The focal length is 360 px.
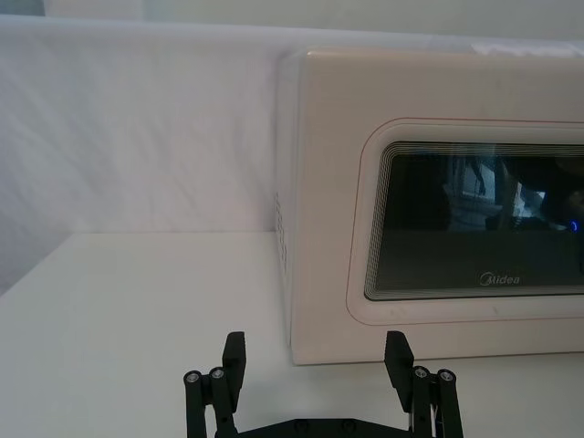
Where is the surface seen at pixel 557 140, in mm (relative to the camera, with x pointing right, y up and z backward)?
(176, 53, -240)

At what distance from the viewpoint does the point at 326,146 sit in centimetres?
22.9

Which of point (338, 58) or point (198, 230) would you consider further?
point (198, 230)

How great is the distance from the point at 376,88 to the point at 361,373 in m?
0.237

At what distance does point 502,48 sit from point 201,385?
58.2 cm

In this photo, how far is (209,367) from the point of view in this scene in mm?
319

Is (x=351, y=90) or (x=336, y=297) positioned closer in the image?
(x=351, y=90)

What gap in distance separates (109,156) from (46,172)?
0.091 m

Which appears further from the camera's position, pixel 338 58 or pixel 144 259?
pixel 144 259

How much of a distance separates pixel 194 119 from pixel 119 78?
0.346ft

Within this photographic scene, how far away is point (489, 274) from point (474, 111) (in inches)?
5.33

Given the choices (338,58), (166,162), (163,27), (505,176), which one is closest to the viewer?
(338,58)

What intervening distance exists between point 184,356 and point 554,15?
2.586 ft

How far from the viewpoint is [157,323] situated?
36.4 centimetres

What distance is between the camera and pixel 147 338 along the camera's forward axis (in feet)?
1.131

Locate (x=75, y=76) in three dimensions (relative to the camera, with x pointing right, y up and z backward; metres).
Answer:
(-0.279, 0.181, -0.455)

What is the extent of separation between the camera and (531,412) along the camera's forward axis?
0.277 m

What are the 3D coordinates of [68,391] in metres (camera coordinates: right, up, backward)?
(-0.180, -0.138, -0.286)

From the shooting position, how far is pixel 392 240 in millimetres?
267

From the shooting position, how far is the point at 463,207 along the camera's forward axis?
26.4 cm

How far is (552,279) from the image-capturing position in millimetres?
295

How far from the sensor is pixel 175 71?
46.8 cm

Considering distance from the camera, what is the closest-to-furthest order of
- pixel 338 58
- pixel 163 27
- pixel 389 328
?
pixel 338 58 → pixel 389 328 → pixel 163 27
